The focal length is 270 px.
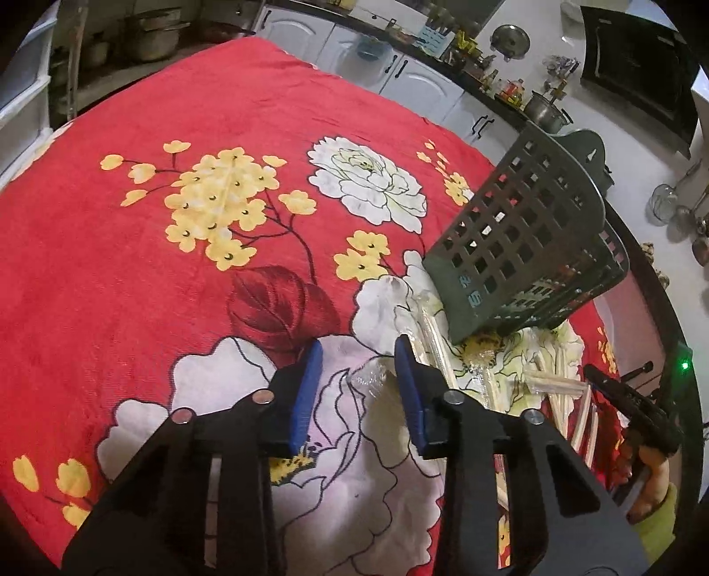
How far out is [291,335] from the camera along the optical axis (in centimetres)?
11.4

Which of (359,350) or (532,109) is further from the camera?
(532,109)

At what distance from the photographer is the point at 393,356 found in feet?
0.427

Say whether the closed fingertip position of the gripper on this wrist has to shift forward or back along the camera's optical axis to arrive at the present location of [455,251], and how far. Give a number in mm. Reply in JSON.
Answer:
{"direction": "forward", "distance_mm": 38}

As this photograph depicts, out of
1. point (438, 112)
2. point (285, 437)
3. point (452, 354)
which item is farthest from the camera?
point (438, 112)

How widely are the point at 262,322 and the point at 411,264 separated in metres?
0.106

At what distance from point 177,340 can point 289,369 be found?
0.046m

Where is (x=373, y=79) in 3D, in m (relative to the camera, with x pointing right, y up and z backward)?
(0.107, 1.131, -1.218)

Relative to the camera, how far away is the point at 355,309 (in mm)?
136

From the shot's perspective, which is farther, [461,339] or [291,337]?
[461,339]

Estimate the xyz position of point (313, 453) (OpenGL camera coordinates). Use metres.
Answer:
(-0.015, -0.065, -0.088)

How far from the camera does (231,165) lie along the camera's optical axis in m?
0.152

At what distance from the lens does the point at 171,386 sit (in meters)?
0.078

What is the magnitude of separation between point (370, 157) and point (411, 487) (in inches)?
9.85

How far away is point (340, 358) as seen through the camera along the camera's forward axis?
0.117 metres

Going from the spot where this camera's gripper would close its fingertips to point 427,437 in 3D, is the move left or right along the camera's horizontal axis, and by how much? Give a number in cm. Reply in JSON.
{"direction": "right", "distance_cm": 2.1}

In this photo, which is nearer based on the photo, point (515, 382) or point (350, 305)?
point (350, 305)

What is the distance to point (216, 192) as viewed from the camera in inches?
5.36

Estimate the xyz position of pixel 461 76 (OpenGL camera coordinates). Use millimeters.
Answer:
(714, 1368, -1330)

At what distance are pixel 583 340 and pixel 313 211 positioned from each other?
1.214 feet

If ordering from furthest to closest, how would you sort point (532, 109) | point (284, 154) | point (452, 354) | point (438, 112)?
point (438, 112) → point (532, 109) → point (284, 154) → point (452, 354)

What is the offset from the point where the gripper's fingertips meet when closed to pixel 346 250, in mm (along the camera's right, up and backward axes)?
(-4, 53, -27)

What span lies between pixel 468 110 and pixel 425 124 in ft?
3.508

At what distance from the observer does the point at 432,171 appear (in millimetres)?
281

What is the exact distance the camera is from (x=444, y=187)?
274 mm

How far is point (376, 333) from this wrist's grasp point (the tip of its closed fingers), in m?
0.015

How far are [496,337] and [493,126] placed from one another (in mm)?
1158
